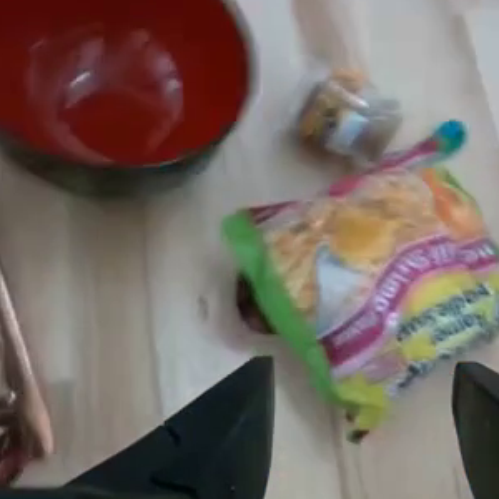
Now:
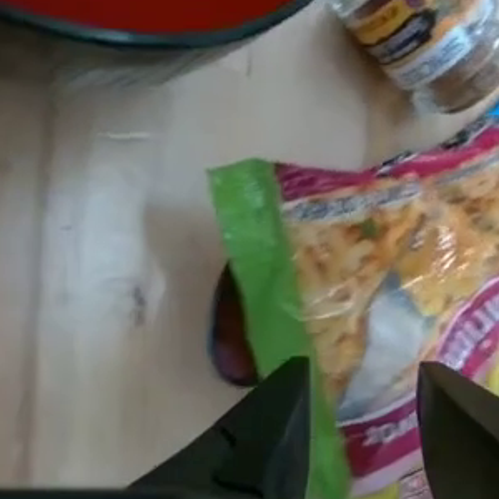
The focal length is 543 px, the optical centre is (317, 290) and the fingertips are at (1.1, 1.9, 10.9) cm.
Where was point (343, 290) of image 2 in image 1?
[296, 261]
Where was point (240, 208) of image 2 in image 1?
[237, 235]
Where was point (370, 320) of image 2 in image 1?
[317, 275]
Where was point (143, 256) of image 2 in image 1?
[202, 280]
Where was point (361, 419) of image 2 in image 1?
[329, 331]
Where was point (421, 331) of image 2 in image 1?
[355, 278]
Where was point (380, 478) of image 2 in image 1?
[349, 365]
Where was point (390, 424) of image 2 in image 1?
[346, 330]
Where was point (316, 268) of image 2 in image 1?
[281, 253]
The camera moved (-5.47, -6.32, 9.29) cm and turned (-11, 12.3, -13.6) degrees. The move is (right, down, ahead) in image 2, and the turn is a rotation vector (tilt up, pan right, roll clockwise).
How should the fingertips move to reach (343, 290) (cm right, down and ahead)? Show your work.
In image 1: (296, 261)
Lens distortion: small
Corrected for the turn = (296, 261) rotated by (11, -12.3, 13.6) degrees = (196, 133)
Disparity in y = 133 - 290 = -157 px
Pixels from centre = 133 - 290 = -157 px
Depth = (focal length × move down - pixels from centre × move ahead) / disparity = (543 × (-6.32) - (-157) × 9.29) / (-157) = (-3431.76 - (-1458.53)) / (-157) = -1973.23 / (-157) = 12.6 cm
Right of the camera = (x - centre x) × depth / focal length = (343 - 317) × 12.6 / 543 = 0.6 cm
Down from the camera = (y - centre y) × depth / focal length = (290 - 290) × 12.6 / 543 = 0.0 cm
From the fingertips = (right, down, depth) - fingertips = (0.6, 0.0, 12.6) - (1.1, 1.9, 10.9) = (-0.5, -1.9, 1.7) cm
Between the fingers? no
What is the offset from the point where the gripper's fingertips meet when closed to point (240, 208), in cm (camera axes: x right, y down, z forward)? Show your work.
In image 1: (237, 235)
Lens distortion: small
Corrected for the turn = (237, 235) rotated by (11, -12.3, 13.6) degrees = (137, 86)
Disparity in y = 86 - 208 = -122 px
Pixels from centre = 86 - 290 = -204 px
Depth = (focal length × move down - pixels from centre × move ahead) / disparity = (543 × (-6.32) - (-204) × 9.29) / (-122) = (-3431.76 - (-1895.16)) / (-122) = -1536.6 / (-122) = 12.6 cm
Right of the camera = (x - centre x) × depth / focal length = (240 - 317) × 12.6 / 543 = -1.8 cm
Down from the camera = (y - centre y) × depth / focal length = (208 - 290) × 12.6 / 543 = -1.9 cm
From the fingertips = (right, down, depth) - fingertips = (-1.8, -1.9, 12.6) - (1.1, 1.9, 10.9) = (-2.9, -3.8, 1.7) cm
Between the fingers? no
